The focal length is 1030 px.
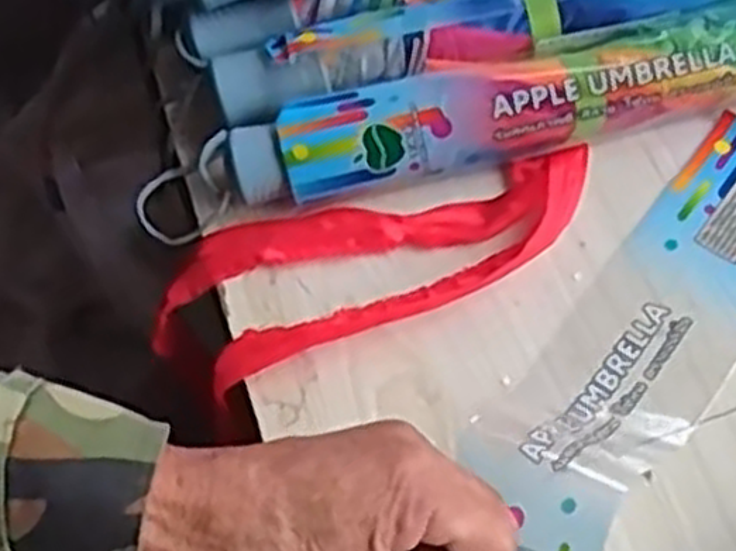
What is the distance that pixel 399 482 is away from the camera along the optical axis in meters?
0.348

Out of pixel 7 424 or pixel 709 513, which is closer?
pixel 7 424

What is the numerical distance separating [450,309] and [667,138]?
0.146 metres

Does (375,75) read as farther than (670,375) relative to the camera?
Yes

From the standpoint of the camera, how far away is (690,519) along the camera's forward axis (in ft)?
1.399

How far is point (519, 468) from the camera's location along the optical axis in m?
0.418

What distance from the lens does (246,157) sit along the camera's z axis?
50.6 cm

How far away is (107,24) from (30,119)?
0.109m

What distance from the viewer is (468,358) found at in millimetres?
477

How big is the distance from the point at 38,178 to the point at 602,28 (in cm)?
55.4

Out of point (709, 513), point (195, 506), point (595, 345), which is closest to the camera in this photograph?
point (195, 506)

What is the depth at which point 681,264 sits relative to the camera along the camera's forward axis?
1.603ft

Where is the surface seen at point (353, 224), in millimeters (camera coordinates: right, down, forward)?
(-7, -25, 506)

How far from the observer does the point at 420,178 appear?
1.659ft

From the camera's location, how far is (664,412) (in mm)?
454

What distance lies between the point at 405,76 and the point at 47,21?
559 millimetres

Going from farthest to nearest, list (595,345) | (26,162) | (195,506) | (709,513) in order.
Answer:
(26,162)
(595,345)
(709,513)
(195,506)

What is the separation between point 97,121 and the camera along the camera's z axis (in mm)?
881

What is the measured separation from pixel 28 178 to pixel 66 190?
0.046m

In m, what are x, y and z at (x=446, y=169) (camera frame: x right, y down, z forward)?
(0.038, -0.051, 0.502)

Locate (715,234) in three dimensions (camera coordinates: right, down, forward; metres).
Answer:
(0.169, -0.020, 0.492)

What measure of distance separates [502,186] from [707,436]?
160 millimetres

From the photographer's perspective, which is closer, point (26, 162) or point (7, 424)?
point (7, 424)
